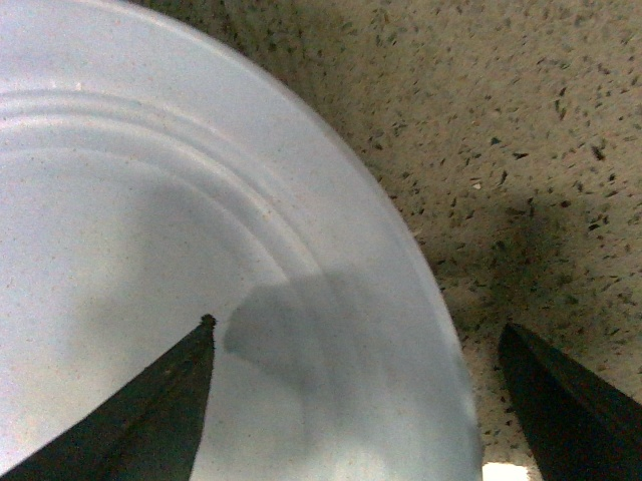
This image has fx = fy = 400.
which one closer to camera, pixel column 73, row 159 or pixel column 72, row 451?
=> Pixel column 72, row 451
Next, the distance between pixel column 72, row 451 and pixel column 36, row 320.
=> Approximately 6.1 cm
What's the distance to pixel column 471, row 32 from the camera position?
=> Approximately 10.9 cm
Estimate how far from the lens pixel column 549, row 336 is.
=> Approximately 10.4 cm
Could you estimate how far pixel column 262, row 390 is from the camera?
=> Approximately 10.4 cm
